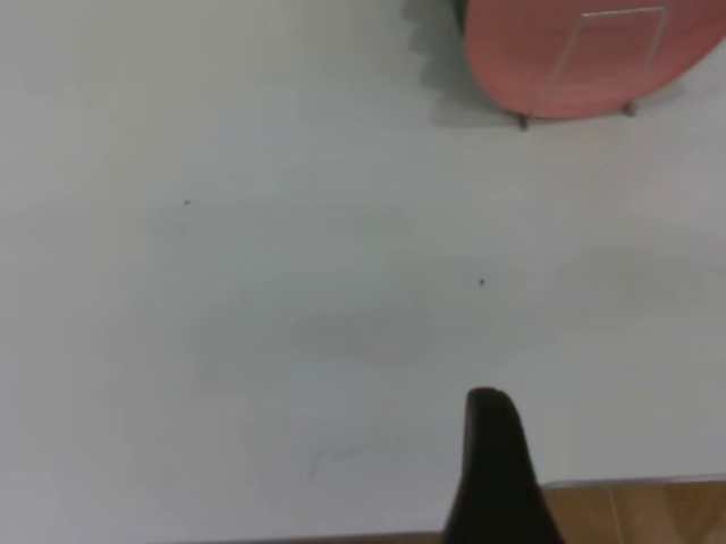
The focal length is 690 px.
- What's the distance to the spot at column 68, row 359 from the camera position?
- It's 47.4 centimeters away.
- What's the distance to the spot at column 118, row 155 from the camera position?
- It's 54.5 centimeters away.
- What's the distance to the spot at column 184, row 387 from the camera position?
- It's 46.5 centimeters away.
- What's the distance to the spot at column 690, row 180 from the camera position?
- It's 52.6 centimeters away.
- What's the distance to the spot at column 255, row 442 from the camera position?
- It's 44.8 centimeters away.
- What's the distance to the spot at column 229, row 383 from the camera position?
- It's 46.6 centimeters away.
